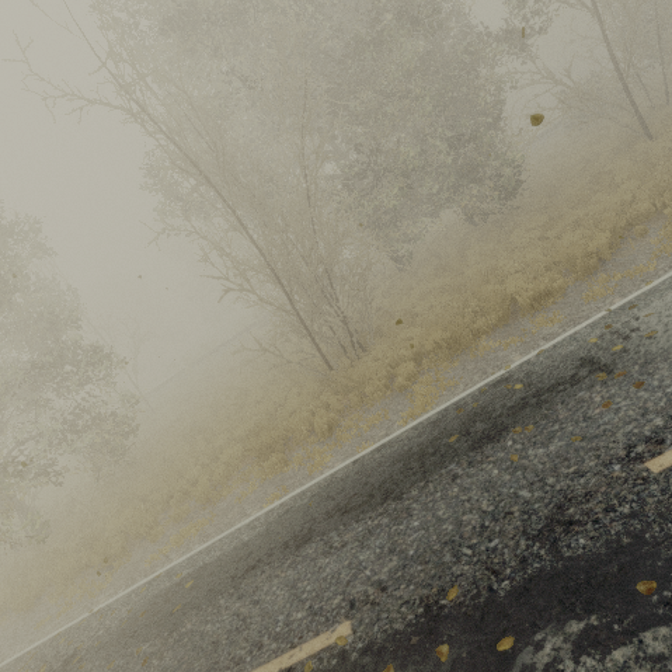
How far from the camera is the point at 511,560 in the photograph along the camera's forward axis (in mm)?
4671

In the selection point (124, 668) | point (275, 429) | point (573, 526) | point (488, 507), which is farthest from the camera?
point (275, 429)

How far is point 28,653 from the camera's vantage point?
9.07 m

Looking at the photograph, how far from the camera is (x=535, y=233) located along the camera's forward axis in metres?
14.3

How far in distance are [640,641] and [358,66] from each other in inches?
639

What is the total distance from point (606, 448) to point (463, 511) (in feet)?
5.71

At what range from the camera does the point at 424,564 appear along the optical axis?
5237mm

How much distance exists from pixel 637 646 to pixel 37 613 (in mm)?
13249

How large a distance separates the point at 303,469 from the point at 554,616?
6.32 metres

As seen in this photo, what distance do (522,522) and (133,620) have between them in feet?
22.4

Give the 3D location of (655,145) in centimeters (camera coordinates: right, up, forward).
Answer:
(1060, 639, 1543)

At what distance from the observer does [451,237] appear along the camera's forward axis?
20.7 m

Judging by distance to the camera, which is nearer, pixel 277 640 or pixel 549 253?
pixel 277 640

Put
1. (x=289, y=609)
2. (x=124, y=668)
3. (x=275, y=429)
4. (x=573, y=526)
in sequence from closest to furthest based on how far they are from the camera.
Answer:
1. (x=573, y=526)
2. (x=289, y=609)
3. (x=124, y=668)
4. (x=275, y=429)

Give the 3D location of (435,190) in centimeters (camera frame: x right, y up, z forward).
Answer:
(384, 574, 1761)

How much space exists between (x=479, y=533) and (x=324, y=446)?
517 cm

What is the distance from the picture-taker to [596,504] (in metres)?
4.69

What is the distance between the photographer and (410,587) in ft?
16.6

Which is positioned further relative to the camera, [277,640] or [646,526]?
[277,640]

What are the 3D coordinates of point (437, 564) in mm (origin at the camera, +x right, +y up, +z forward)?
(1087, -2499, 5136)

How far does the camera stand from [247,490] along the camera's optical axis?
10460mm

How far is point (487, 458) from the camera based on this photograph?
20.5ft

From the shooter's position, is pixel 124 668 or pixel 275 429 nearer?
pixel 124 668
